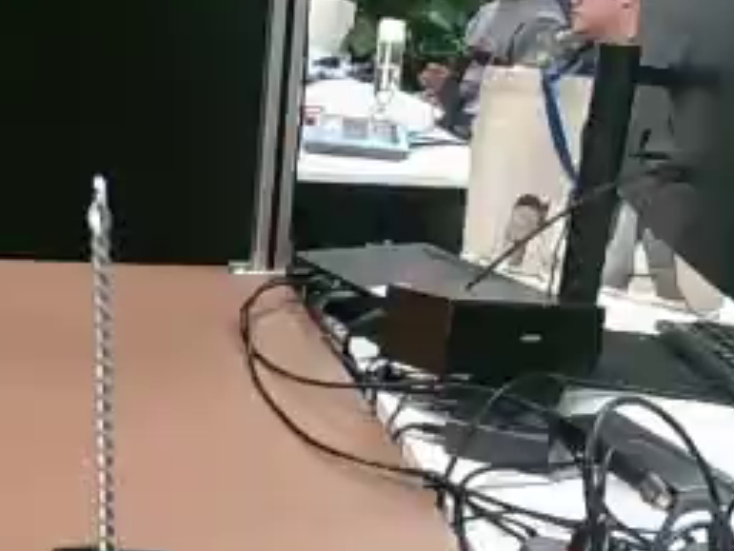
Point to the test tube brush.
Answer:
(104, 358)

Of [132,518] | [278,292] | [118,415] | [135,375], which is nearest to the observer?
[132,518]

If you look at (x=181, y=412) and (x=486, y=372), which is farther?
(x=486, y=372)

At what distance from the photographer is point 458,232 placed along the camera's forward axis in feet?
6.985

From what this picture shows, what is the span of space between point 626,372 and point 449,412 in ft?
0.808

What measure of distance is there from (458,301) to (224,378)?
224mm

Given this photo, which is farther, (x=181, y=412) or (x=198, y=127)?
(x=198, y=127)

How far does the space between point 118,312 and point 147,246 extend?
182 millimetres

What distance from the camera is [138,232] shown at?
51.96 inches

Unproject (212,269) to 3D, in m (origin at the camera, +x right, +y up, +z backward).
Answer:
(-0.191, 0.007, -1.351)

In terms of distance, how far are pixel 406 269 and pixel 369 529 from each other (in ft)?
1.448

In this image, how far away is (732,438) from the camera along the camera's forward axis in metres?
1.048

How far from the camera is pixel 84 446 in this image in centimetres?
85.4

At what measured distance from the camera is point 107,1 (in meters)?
1.233

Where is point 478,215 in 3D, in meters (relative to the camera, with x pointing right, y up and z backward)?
(0.146, 0.083, -1.558)

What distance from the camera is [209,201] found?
1.332 m

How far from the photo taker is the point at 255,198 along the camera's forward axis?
134.7 centimetres

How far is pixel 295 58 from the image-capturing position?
131.2 centimetres
